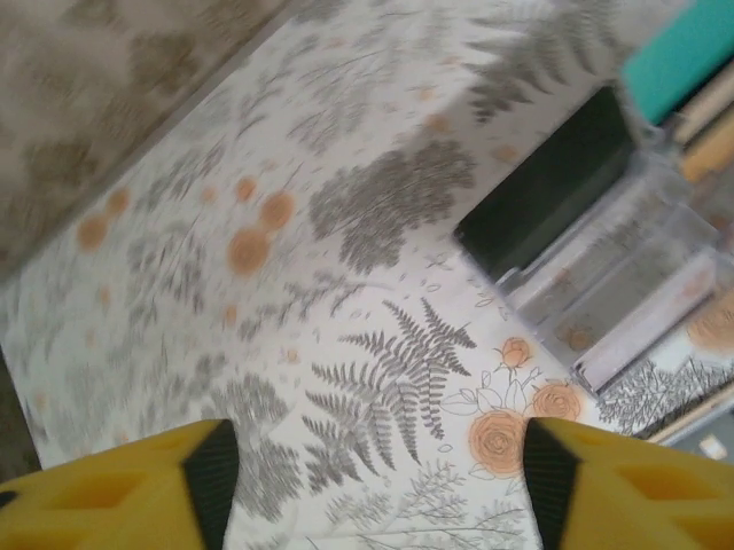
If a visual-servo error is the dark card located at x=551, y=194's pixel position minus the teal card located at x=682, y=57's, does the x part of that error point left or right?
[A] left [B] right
[A]

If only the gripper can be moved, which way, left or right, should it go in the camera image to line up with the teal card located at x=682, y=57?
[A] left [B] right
[B]

